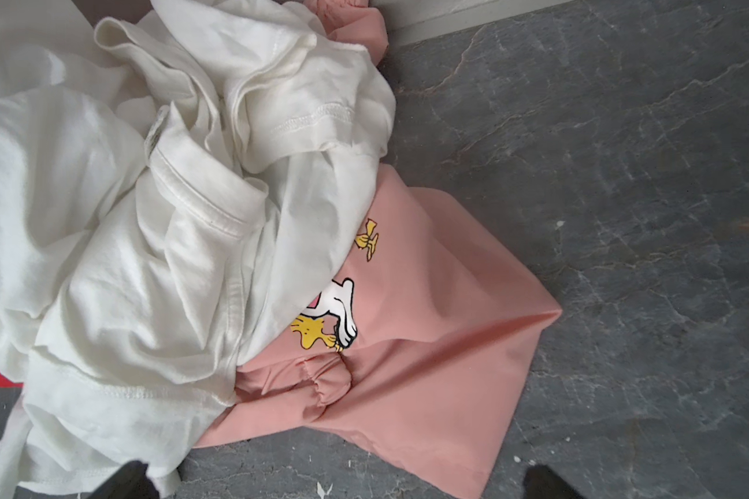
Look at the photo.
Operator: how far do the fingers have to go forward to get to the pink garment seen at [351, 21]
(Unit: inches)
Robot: Close to 11.5 inches.
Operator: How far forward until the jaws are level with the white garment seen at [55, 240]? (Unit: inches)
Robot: The white garment seen at [55, 240] is 5.1 inches ahead.
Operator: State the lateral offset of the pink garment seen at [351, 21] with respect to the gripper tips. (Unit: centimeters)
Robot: Around 1.3 centimeters right.
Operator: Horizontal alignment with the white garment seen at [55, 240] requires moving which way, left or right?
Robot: My answer: left.
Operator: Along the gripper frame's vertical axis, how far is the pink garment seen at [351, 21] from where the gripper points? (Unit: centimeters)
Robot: The gripper's vertical error to the pink garment seen at [351, 21], expressed in its own frame, is 10.5 centimeters up.
